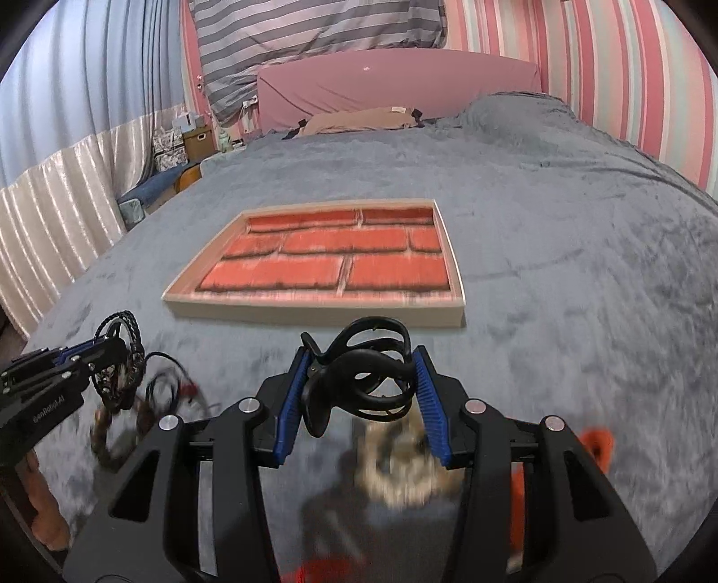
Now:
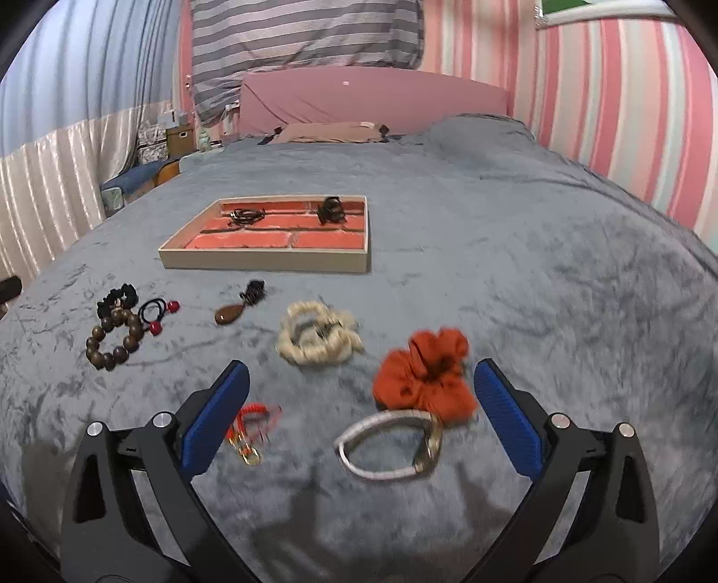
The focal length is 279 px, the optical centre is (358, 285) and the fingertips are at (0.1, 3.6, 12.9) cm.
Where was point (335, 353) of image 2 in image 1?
[448, 483]
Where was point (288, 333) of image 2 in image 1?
[373, 455]
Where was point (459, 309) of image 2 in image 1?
[583, 370]
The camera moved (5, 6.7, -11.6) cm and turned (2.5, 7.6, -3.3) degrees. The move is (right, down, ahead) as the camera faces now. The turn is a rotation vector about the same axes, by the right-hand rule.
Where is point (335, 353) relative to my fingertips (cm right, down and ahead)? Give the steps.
In image 1: (448, 483)
Lens distortion: too large to triangulate
Depth by eye: about 24.8 cm
Right of the camera: about -2.1 cm
Down from the camera: about 6.2 cm
Offset = (right, down, depth) - fingertips = (-2.1, 6.2, 24.8) - (0.1, 3.6, 12.9) = (-2.2, 2.6, 11.9) cm
Is that point where the fingertips would close? no
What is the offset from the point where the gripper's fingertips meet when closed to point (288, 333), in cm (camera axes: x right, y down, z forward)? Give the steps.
In image 1: (373, 455)
Lens distortion: too large to triangulate
Depth by eye: about 25.8 cm
Right of the camera: about -6.7 cm
Down from the camera: about 4.6 cm
Offset = (right, down, depth) - fingertips = (-6.7, 4.6, 25.8) - (0.1, 3.6, 12.9) = (-6.8, 1.0, 12.9) cm
Is that point where the fingertips would close? no
